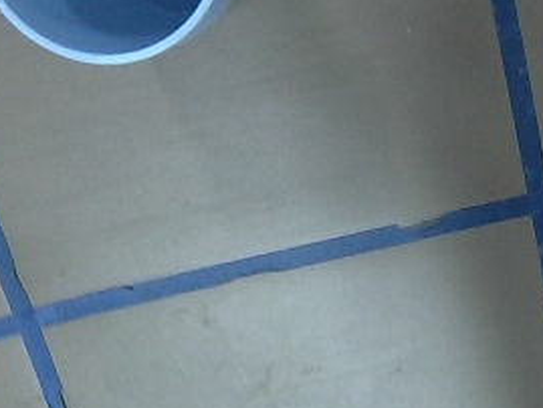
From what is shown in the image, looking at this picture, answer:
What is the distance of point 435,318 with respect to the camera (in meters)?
0.42

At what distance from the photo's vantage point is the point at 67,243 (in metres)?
0.43

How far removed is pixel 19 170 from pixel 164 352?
101 millimetres

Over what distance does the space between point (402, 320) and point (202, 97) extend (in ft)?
0.43

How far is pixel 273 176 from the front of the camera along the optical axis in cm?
41.4

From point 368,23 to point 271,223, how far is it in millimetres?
95

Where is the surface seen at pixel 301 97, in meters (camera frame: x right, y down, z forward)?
(0.013, -0.044, 0.405)

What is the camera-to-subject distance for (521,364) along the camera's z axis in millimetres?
417

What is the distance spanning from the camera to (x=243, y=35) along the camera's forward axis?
402mm

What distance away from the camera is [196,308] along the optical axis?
1.416 feet

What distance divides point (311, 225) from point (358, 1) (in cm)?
9.6

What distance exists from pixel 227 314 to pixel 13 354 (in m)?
0.10

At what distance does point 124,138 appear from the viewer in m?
0.42

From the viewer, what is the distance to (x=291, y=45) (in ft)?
1.31

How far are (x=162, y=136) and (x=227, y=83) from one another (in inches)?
1.42

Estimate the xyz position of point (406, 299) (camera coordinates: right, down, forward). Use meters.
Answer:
(0.060, 0.043, 0.418)

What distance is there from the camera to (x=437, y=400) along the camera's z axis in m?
0.43

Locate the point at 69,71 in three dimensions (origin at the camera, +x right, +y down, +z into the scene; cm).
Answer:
(-8.3, -5.4, 41.6)
